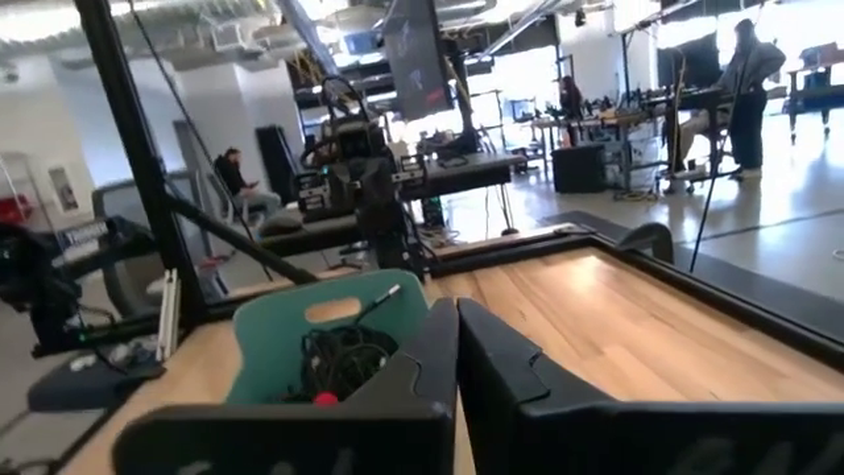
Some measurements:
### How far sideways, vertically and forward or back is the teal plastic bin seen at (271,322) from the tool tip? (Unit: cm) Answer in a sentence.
It's 15.2 centimetres to the left, 16.1 centimetres down and 25.7 centimetres forward.

